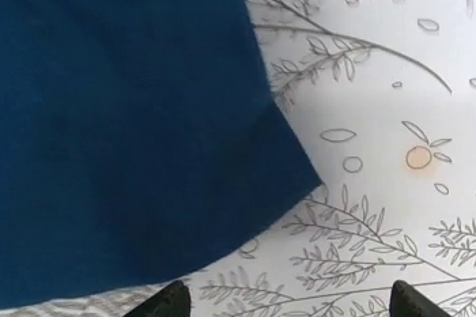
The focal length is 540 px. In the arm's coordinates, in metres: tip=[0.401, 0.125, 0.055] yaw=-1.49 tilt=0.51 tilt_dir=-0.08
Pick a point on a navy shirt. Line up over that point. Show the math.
Navy shirt: pixel (33, 98)
Going straight down, the gripper lands at: (279, 239)
Error right in the picture ~ -0.072 m
Error up in the picture ~ 0.050 m
Picture right, in the arm's axes = (cos(yaw), sin(yaw)) = (cos(-1.49), sin(-1.49)) = (0.081, -0.997)
Picture up, in the arm's axes = (-sin(yaw), cos(yaw)) = (0.997, 0.081)
Move = error right * picture right + error up * picture up = -0.072 * (0.081, -0.997) + 0.050 * (0.997, 0.081) = (0.044, 0.076) m
Target = tip + move = (0.401, 0.125) + (0.044, 0.076) = (0.445, 0.201) m
Length of the move = sqrt(0.044**2 + 0.076**2) = 0.088 m
Lined up before moving (within 0.02 m)? 0.088 >= 0.02, so no
